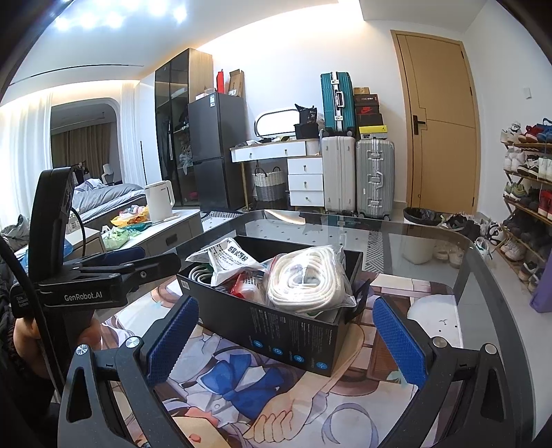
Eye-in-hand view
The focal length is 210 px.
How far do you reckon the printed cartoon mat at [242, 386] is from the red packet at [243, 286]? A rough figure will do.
0.1 m.
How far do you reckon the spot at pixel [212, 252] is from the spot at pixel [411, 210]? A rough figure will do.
1.3 m.
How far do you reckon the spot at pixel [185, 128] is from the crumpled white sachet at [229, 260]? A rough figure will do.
2.8 m.
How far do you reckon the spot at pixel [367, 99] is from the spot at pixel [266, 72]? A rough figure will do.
1.3 m.
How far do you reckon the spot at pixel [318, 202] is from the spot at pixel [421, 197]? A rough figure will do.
1.2 m.
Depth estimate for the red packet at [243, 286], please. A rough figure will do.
0.2 m.
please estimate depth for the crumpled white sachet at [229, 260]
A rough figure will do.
0.2 m.
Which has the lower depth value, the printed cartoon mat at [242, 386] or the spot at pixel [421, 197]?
The printed cartoon mat at [242, 386].
